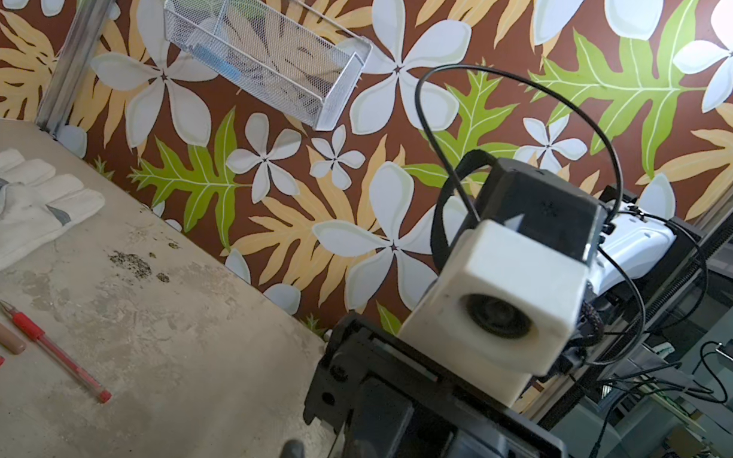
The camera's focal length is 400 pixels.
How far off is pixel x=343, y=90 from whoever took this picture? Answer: about 0.621 m
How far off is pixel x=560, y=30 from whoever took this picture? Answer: about 0.641 m
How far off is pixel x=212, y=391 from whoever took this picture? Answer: about 0.428 m
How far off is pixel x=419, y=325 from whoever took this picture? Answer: about 0.167 m
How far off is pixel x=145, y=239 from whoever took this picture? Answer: about 0.580 m
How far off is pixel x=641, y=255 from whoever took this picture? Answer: about 0.404 m
